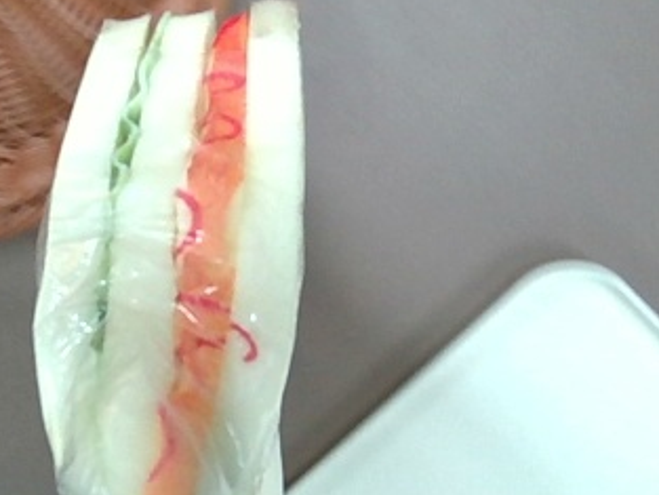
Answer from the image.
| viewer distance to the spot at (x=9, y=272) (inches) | 15.9 |
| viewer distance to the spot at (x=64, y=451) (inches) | 5.2 |
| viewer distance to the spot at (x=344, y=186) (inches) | 15.8 |
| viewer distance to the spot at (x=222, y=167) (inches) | 6.1 |
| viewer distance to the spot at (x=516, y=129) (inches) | 15.6 |
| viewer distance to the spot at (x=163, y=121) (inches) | 6.3 |
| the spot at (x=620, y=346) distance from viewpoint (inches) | 16.4 |
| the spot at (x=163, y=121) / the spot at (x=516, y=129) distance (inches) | 10.5 |
